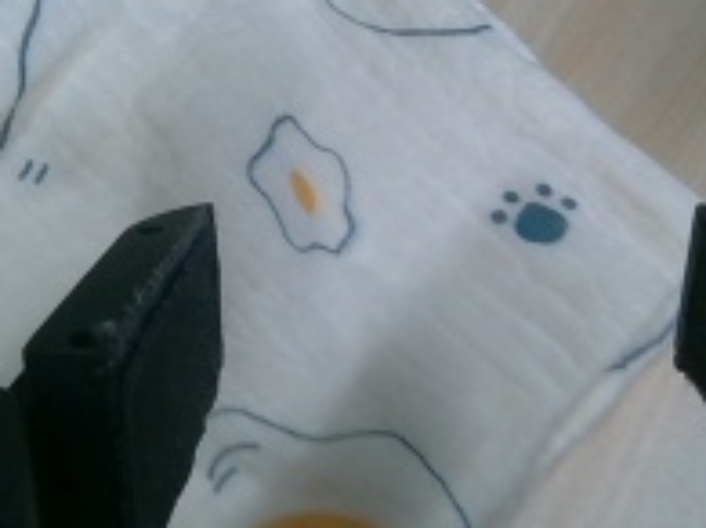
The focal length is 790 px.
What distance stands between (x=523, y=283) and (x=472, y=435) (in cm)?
3.3

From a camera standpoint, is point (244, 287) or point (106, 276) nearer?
point (106, 276)

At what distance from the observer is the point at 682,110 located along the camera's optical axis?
19.9cm

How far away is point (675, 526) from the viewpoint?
6.19 inches

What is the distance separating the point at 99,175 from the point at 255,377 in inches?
2.01

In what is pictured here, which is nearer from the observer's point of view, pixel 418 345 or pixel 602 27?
pixel 418 345

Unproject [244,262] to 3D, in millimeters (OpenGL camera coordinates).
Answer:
(-21, 1, -154)

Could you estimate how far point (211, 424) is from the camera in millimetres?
142

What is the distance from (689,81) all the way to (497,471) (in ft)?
0.40

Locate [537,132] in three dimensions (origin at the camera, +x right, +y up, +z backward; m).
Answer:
(0.041, 0.029, -0.171)

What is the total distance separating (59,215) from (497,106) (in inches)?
3.70

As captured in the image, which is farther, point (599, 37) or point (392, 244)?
point (599, 37)

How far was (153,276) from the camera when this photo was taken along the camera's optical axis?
8.3 cm

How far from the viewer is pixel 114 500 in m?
0.07

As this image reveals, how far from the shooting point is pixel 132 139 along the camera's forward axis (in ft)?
0.52

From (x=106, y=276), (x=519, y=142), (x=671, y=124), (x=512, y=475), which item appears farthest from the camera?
(x=671, y=124)

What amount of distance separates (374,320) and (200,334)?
62 mm

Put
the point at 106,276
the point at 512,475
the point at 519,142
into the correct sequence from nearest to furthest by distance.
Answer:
the point at 106,276, the point at 512,475, the point at 519,142

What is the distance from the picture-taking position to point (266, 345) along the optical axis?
0.483 ft

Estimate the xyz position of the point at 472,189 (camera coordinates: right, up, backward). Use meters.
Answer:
(0.026, 0.016, -0.167)

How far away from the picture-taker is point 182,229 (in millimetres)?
95

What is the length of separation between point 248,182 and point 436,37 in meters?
0.06

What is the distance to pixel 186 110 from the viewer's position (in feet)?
0.53
